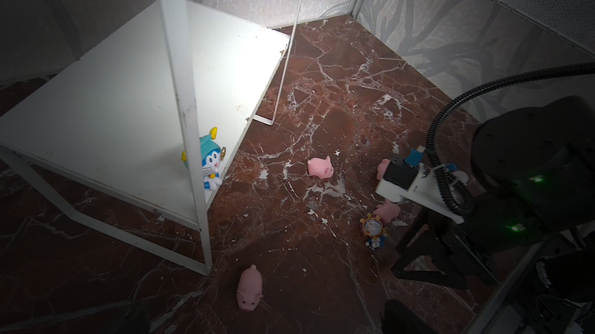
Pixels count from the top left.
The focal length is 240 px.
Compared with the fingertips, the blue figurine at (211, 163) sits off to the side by 0.04 m to the left.
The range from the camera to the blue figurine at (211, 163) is 0.18 m.
